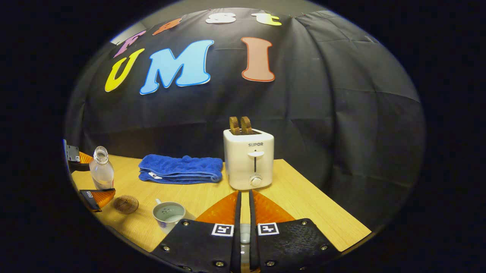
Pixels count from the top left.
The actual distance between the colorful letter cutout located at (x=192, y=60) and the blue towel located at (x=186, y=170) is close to 0.525 metres.
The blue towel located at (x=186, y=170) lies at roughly 0.368 metres from the camera.
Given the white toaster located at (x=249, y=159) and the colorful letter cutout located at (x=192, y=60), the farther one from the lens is the colorful letter cutout.
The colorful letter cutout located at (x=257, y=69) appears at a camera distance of 0.480 metres.
